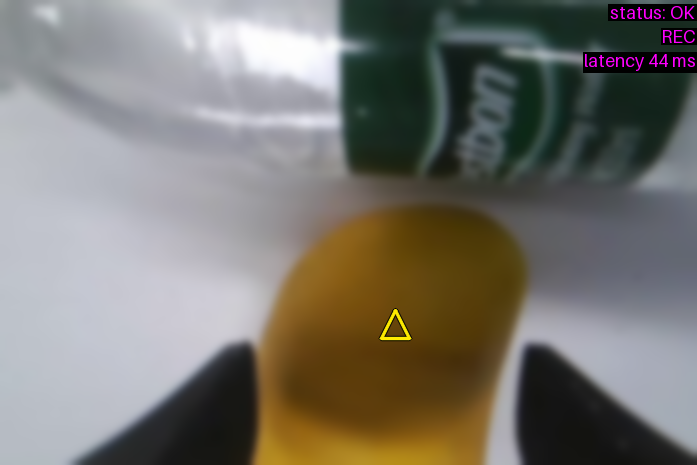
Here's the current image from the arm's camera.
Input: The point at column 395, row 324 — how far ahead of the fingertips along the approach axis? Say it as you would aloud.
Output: two centimetres
